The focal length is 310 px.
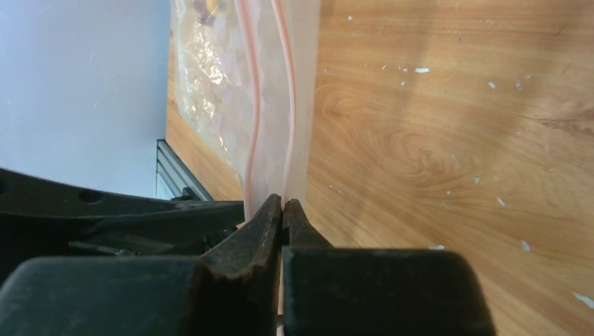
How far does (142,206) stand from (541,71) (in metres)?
0.190

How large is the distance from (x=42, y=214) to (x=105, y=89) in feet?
1.742

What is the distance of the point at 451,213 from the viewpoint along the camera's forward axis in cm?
16.3

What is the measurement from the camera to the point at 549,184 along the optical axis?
0.128 metres

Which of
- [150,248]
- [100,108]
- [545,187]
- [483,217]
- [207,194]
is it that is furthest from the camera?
[100,108]

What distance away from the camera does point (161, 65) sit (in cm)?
60.1

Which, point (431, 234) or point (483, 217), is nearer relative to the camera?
point (483, 217)

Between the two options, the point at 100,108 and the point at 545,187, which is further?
the point at 100,108

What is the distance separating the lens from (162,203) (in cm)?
15.8

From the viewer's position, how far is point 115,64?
0.561 metres

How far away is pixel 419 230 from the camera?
17.9cm

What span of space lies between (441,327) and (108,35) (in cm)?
66.4

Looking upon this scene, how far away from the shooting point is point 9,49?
47.8 centimetres

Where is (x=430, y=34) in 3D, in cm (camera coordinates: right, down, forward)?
(7.2, -7.2, 16.5)

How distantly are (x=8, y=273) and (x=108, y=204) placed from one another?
4.3cm

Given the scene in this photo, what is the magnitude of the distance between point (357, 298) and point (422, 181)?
0.515 feet

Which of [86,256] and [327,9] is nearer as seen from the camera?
[86,256]

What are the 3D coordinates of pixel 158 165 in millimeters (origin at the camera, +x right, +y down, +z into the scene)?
(-303, -5, 674)

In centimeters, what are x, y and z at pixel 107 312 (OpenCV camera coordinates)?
(-1.9, 1.5, 3.1)

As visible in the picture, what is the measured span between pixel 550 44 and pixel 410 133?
7.3 cm

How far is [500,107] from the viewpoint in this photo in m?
0.141

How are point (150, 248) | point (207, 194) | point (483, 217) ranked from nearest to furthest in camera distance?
point (483, 217) → point (150, 248) → point (207, 194)

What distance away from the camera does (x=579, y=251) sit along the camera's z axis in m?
0.123
